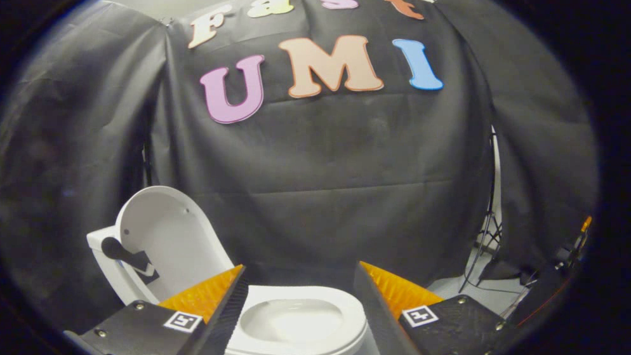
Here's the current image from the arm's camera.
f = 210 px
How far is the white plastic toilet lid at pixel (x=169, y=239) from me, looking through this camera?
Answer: I'd estimate 41.5 cm.
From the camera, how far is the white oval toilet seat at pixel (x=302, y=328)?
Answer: Close to 41.6 cm.
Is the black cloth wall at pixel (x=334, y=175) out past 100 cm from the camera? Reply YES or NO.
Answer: NO
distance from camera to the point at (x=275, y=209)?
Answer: Close to 78.3 cm.
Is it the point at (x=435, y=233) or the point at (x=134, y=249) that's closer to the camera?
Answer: The point at (x=134, y=249) is closer.
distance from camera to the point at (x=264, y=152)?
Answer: I'd estimate 77.2 cm.
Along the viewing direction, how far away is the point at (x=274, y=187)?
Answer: 77.6 cm.
